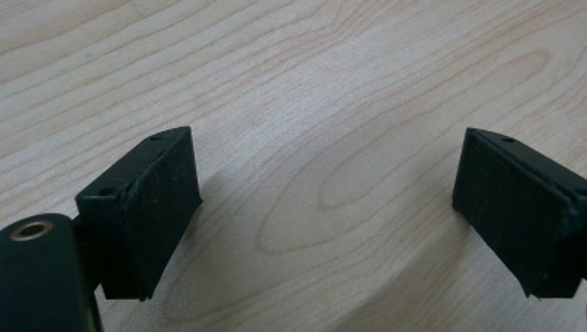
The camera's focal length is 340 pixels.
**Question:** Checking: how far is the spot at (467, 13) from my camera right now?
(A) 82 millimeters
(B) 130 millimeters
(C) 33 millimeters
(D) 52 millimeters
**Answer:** (B) 130 millimeters

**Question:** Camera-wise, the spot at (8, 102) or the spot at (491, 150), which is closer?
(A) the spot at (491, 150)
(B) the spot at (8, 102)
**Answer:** (A) the spot at (491, 150)

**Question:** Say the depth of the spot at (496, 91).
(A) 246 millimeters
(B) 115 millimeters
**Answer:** (B) 115 millimeters

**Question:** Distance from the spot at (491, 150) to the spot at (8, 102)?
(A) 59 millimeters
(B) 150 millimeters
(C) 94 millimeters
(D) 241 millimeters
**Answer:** (B) 150 millimeters

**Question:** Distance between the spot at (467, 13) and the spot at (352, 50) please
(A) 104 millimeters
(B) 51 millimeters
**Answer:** (B) 51 millimeters

